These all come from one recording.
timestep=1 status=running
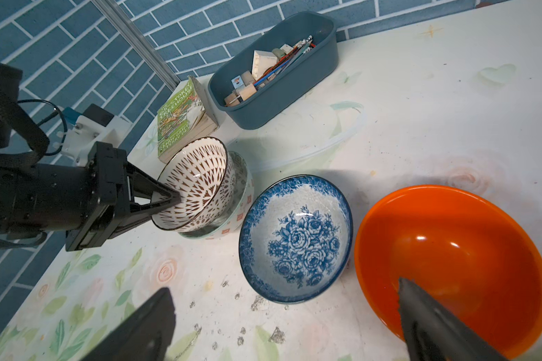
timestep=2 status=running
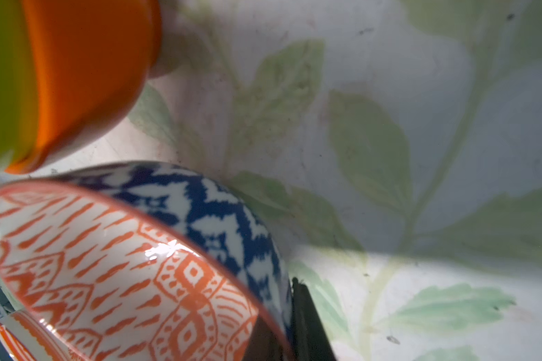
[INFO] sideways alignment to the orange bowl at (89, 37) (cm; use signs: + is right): -5.3
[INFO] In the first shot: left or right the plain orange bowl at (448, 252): right
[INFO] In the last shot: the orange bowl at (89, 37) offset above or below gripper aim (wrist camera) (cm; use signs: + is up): 8.8
